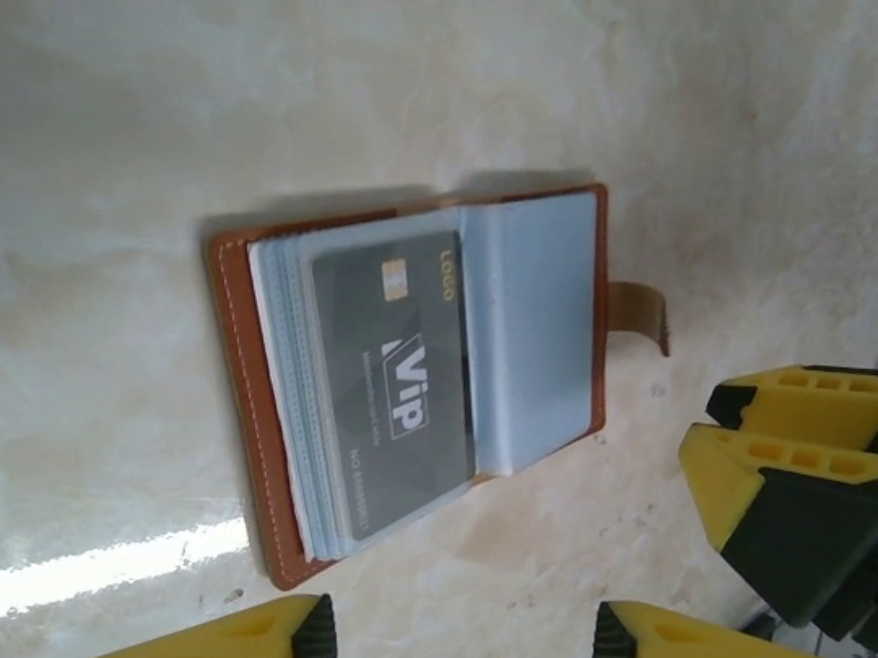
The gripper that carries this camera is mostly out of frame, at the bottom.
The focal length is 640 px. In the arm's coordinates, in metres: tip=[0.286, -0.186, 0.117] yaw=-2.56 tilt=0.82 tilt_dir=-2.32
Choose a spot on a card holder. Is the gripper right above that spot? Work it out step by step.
Card holder: pixel (538, 291)
Going straight down, the gripper lands at: (178, 452)
Offset right in the picture ≈ 0.125 m
Offset up in the picture ≈ 0.032 m
Picture right, in the arm's axes = (cos(yaw), sin(yaw)) = (cos(-2.56), sin(-2.56)) = (-0.836, -0.549)
Picture up, in the arm's axes = (-sin(yaw), cos(yaw)) = (0.549, -0.836)
Move = offset right × picture right + offset up × picture up = 0.125 × (-0.836, -0.549) + 0.032 × (0.549, -0.836) = (-0.087, -0.095) m
New position = tip + move = (0.286, -0.186) + (-0.087, -0.095) = (0.199, -0.281) m
Distance to move = √((-0.087)² + (-0.095)²) = 0.129 m
Lined up (within 0.02 m)? 0.129 ≥ 0.02, so no
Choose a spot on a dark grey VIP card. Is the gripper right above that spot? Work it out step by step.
Dark grey VIP card: pixel (391, 307)
Going straight down, the gripper lands at: (178, 452)
Offset right in the picture ≈ 0.059 m
Offset up in the picture ≈ 0.032 m
Picture right, in the arm's axes = (cos(yaw), sin(yaw)) = (cos(-2.56), sin(-2.56)) = (-0.836, -0.549)
Picture up, in the arm's axes = (-sin(yaw), cos(yaw)) = (0.549, -0.836)
Move = offset right × picture right + offset up × picture up = 0.059 × (-0.836, -0.549) + 0.032 × (0.549, -0.836) = (-0.032, -0.059) m
New position = tip + move = (0.286, -0.186) + (-0.032, -0.059) = (0.254, -0.245) m
Distance to move = √((-0.032)² + (-0.059)²) = 0.067 m
Lined up (within 0.02 m)? 0.067 ≥ 0.02, so no
